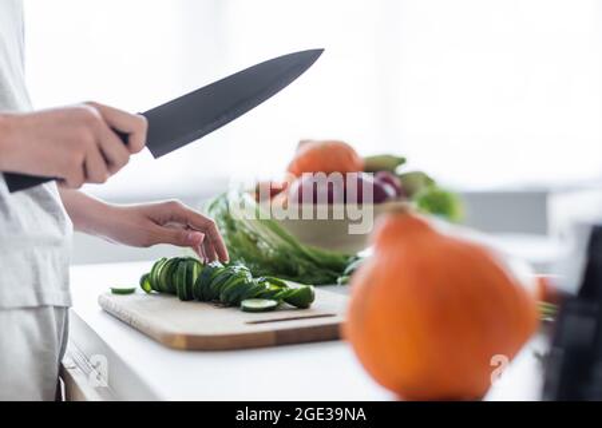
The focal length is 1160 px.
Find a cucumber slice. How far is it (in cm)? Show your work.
Pixel: (181, 281)
Opposite edges: (181, 261), (182, 300)
Apparent span = sqrt((182 - 181)^2 + (300 - 261)^2) = 39 px
Real span ≈ 4.2 cm
Depth = focal length * real span / apparent span = 1160 * 4.2 / 39 = 124.9 cm
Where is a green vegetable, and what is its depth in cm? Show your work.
Pixel: (221, 284)
Opposite edges: (142, 276), (315, 296)
Apparent span = sqrt((315 - 142)^2 + (296 - 276)^2) = 174 px
Real span ≈ 18.4 cm
Depth = focal length * real span / apparent span = 1160 * 18.4 / 174 = 122.7 cm
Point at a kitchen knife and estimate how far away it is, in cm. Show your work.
Pixel: (208, 109)
Opposite edges: (12, 191), (323, 50)
Apparent span = sqrt((323 - 12)^2 + (191 - 50)^2) = 341 px
Real span ≈ 36.8 cm
Depth = focal length * real span / apparent span = 1160 * 36.8 / 341 = 125.2 cm
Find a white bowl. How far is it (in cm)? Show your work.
Pixel: (337, 225)
Opposite edges: (285, 229), (407, 206)
Apparent span = sqrt((407 - 285)^2 + (229 - 206)^2) = 124 px
Real span ≈ 15.1 cm
Depth = focal length * real span / apparent span = 1160 * 15.1 / 124 = 141.3 cm
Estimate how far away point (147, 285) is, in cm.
132.1
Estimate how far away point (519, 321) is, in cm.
86.3
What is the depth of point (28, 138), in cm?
100.6
